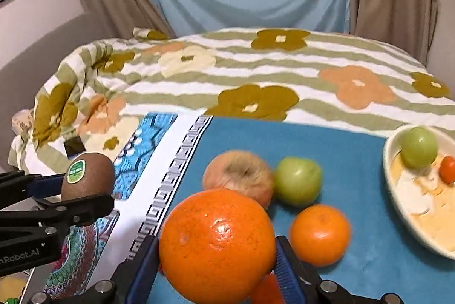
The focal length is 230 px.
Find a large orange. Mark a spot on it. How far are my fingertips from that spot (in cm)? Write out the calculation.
Where the fingertips would meet: pixel (215, 247), depth ≈ 12.9 cm
Large orange: pixel (215, 247), depth ≈ 9.5 cm
Forward = object depth - fingertip depth = 9.5 - 12.9 = -3.4 cm
Right of the fingertips ≈ 0.0 cm
Down from the fingertips ≈ -0.9 cm
Straight-line distance = √(forward² + right² + down²) = √((-3.4)² + 0.0² + (-0.9)²) = 3.5 cm
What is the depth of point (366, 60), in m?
0.696
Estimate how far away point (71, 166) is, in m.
0.168
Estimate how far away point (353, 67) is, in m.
0.686
